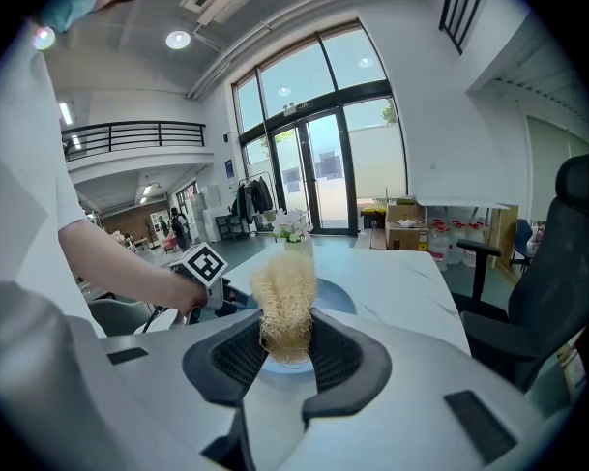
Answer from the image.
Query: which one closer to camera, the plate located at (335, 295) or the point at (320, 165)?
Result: I'd say the plate located at (335, 295).
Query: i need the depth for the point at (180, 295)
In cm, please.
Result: It's 19.2 centimetres away.
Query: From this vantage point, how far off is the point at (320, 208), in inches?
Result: I'd estimate 115.1 inches.
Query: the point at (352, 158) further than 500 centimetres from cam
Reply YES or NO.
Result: NO
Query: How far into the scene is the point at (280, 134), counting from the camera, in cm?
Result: Around 276.6 centimetres.
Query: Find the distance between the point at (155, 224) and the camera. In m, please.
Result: Somewhere near 4.483 metres.
